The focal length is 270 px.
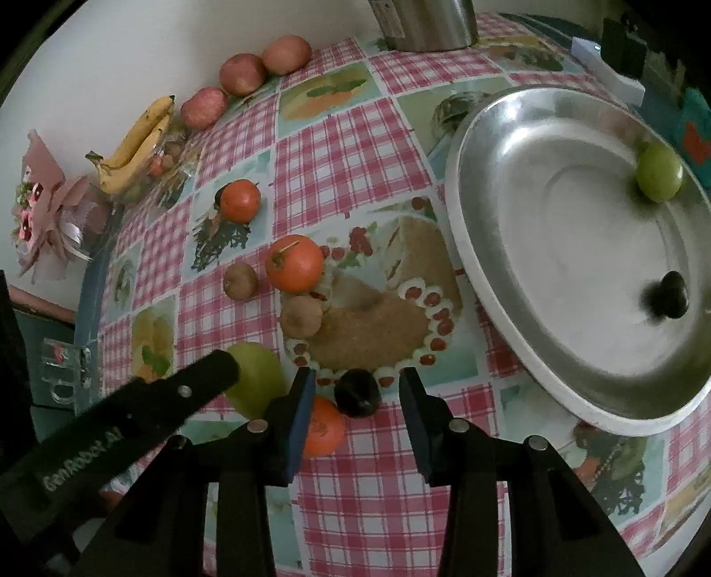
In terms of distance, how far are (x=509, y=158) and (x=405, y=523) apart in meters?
0.233

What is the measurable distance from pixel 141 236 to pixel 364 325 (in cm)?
37.5

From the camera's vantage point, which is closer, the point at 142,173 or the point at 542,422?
the point at 542,422

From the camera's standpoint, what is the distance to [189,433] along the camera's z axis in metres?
0.185

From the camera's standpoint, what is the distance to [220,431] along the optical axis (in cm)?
17.4

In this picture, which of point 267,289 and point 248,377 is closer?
point 248,377

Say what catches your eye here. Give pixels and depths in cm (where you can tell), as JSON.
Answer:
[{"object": "metal plate", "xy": [489, 284], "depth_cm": 10.5}, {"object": "dark plum", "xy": [357, 394], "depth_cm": 12.8}, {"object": "table", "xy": [356, 147], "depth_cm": 19.3}, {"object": "stemmed tangerine", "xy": [294, 263], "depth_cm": 15.1}, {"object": "orange tangerine", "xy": [322, 428], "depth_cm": 11.9}, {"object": "small green fruit", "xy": [659, 172]}]

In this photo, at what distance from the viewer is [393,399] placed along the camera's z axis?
0.460 ft

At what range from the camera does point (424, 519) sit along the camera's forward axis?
11.1cm

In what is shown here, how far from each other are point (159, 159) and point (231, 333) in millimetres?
367

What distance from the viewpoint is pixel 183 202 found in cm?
27.6

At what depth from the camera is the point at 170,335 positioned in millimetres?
223

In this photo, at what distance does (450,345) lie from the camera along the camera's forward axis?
0.448 feet

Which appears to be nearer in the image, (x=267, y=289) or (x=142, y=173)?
(x=267, y=289)

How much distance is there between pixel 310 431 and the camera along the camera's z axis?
4.65 inches

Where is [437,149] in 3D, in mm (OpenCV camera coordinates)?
(60, -113, 168)

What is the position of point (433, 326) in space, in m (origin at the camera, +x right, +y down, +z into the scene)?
(0.043, 0.012, 0.142)
